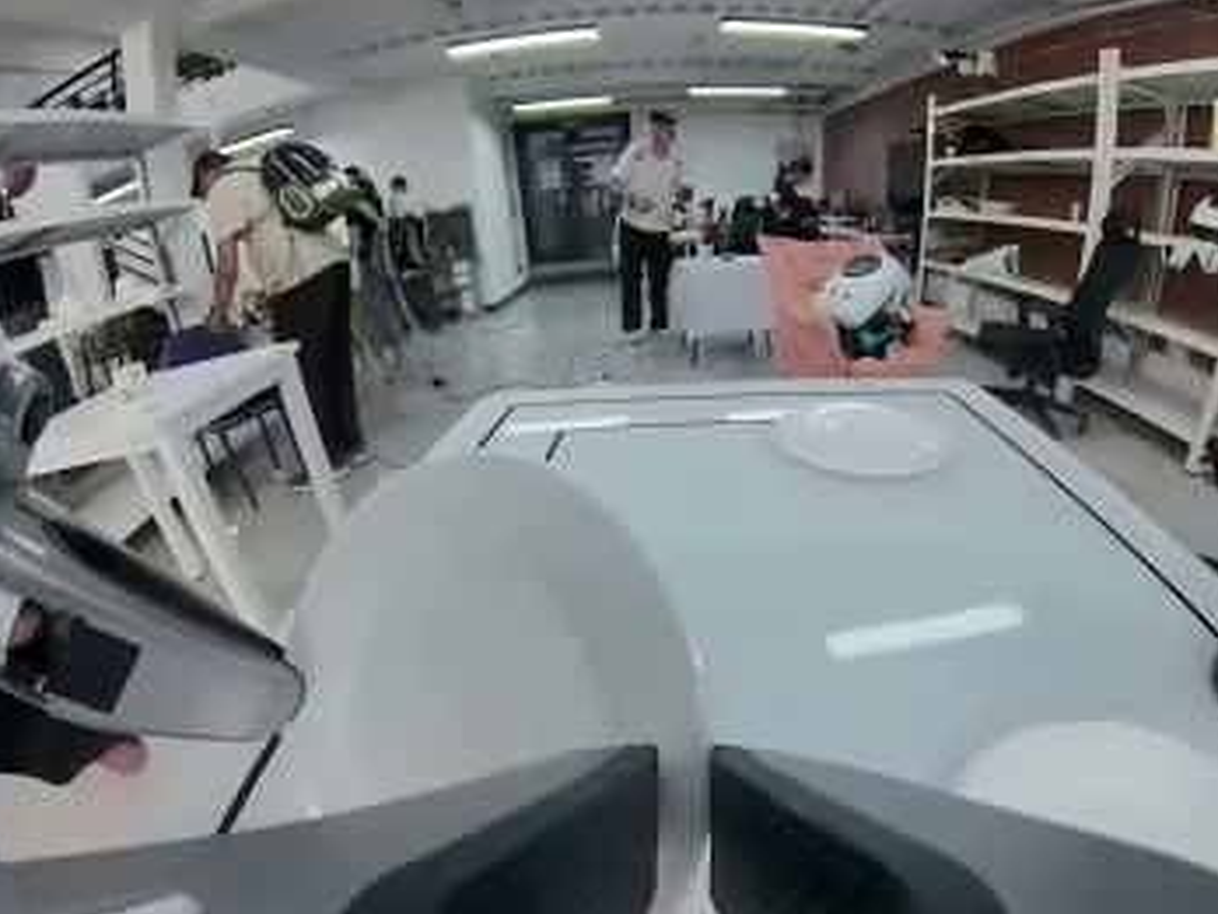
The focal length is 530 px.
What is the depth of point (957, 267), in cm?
366.3
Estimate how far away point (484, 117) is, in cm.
516.2
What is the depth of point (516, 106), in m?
5.394
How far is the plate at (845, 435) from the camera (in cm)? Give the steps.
Real size ≈ 15.3 cm
Edges: (774, 428), (945, 447)
Size in pixels = √((945 - 774)² + (447 - 428)²) = 172 px
Distance = focal length · real size / size in pixels = 530 · 15.3 / 172 = 47.1 cm
